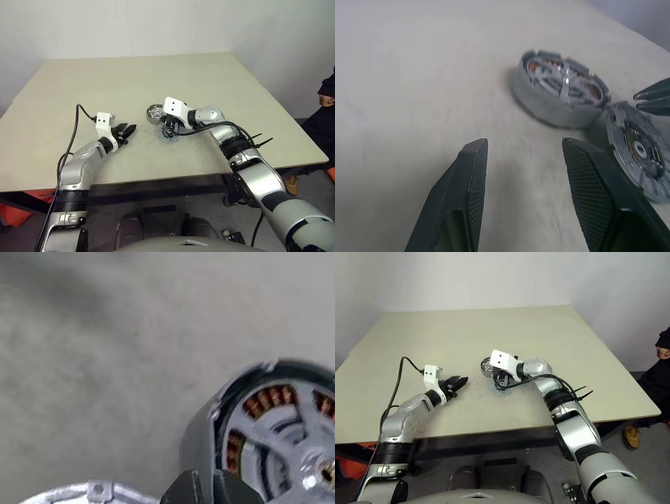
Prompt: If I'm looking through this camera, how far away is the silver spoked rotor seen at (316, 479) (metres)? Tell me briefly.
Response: Maybe 0.151 m.

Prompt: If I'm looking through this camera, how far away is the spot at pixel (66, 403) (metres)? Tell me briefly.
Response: Maybe 0.165 m.

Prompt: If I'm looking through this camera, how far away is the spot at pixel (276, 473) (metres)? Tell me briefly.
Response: Maybe 0.145 m.

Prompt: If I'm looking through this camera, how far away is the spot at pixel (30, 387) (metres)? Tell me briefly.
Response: Maybe 0.163 m.

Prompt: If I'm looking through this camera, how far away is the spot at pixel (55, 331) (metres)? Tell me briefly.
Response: Maybe 0.178 m.

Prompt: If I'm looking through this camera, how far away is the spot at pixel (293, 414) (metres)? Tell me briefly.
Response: Maybe 0.161 m.

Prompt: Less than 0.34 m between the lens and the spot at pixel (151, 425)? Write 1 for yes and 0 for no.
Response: 1

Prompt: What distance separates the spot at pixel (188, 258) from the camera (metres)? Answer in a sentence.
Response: It's 0.230 m away.

